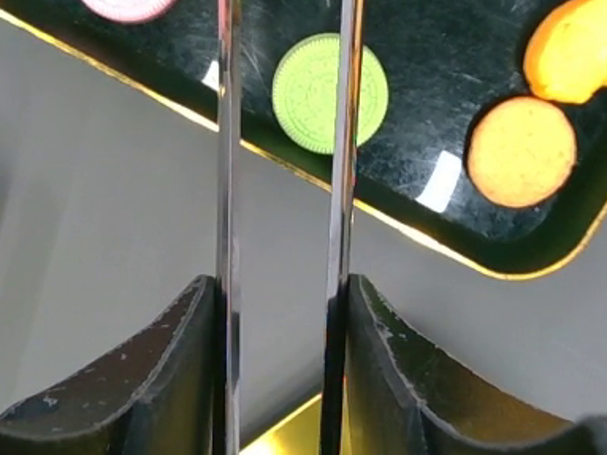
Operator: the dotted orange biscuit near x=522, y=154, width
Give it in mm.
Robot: about 44 millimetres
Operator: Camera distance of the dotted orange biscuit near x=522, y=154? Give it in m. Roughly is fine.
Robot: about 0.25 metres
